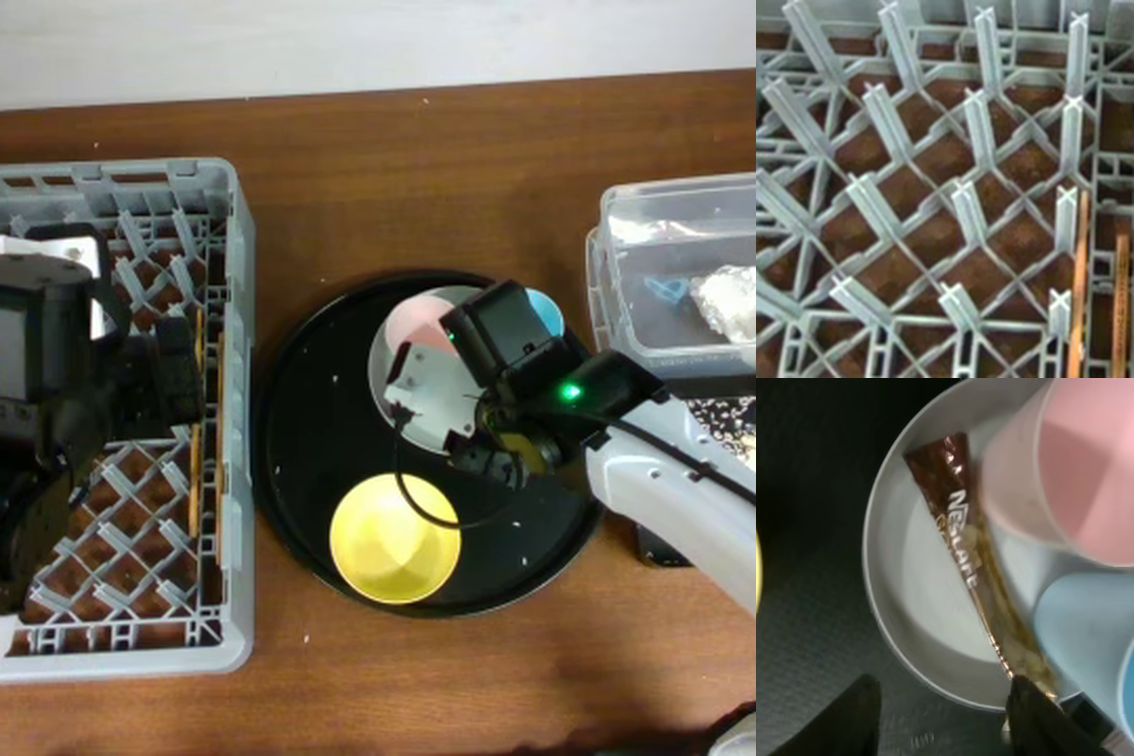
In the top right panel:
The image puts the surface at column 832, row 212 at a depth of 43.6 centimetres.
The camera is separated from the surface at column 927, row 49 by 47.9 centimetres.
The z-distance from the camera to the surface at column 785, row 275 is 42.8 centimetres.
The depth of the surface at column 998, row 202 is 42.4 centimetres.
Taking depth into account, the surface at column 832, row 212 and the surface at column 1008, row 165 are 11.4 centimetres apart.
The camera depth at the surface at column 887, row 244 is 41.9 centimetres.
From the viewpoint of this photo, the surface at column 821, row 285 is 41.4 centimetres away.
The surface at column 1008, row 165 appears at a camera distance of 43.5 centimetres.
